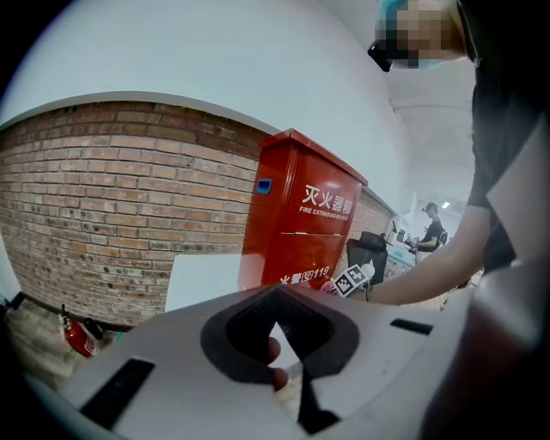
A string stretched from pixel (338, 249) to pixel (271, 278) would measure 11.1 inches.
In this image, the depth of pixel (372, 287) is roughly 12.2 inches.
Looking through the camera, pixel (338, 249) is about 17.9 inches away.
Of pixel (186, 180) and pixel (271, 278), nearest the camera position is pixel (271, 278).
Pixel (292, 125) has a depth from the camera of 21.3 inches.
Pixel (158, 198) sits 18.4 inches from the camera.
